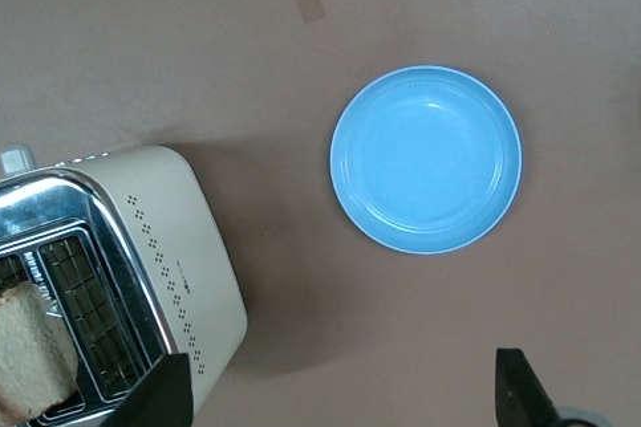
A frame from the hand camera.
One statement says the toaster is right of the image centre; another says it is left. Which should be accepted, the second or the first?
the second

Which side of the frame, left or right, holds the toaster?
left

